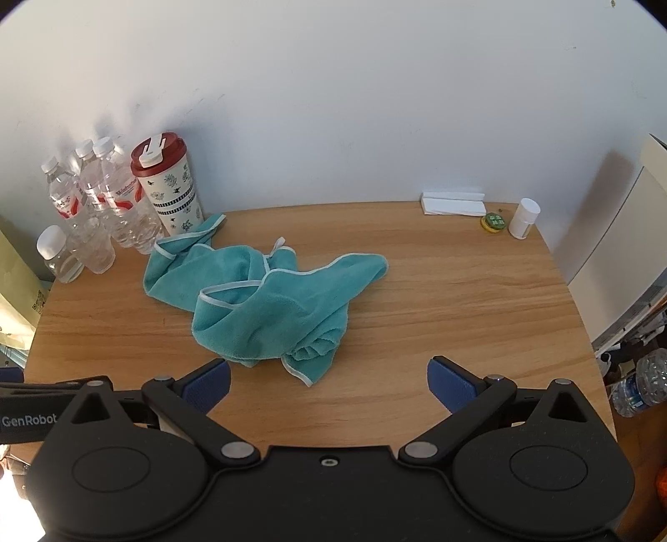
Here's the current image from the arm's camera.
straight-line distance the spot at pixel [194, 35] to the spot at pixel [571, 139] (metres) ... 0.637
depth at the spot at pixel [499, 76] (metres) ... 0.331
the spot at pixel [457, 222] camera distance (metres) ... 0.487
